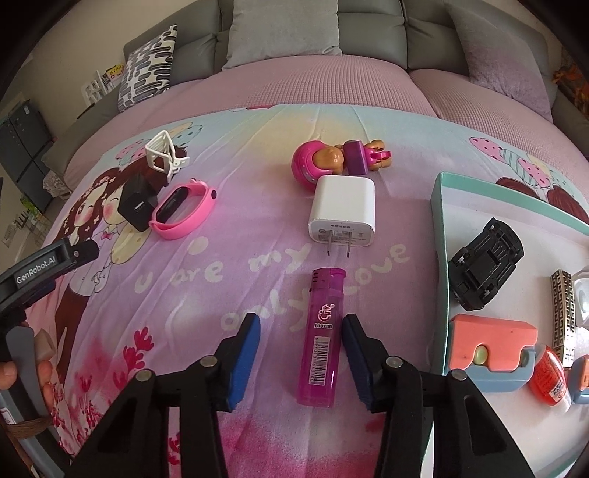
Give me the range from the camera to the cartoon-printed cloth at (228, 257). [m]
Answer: 0.159 m
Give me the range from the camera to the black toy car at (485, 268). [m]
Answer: 0.096 m
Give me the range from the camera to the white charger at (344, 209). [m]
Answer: 0.135 m
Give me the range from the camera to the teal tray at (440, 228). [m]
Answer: 0.121 m
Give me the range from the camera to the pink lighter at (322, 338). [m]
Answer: 0.112 m
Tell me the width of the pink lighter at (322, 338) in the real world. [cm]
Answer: 1.9 cm
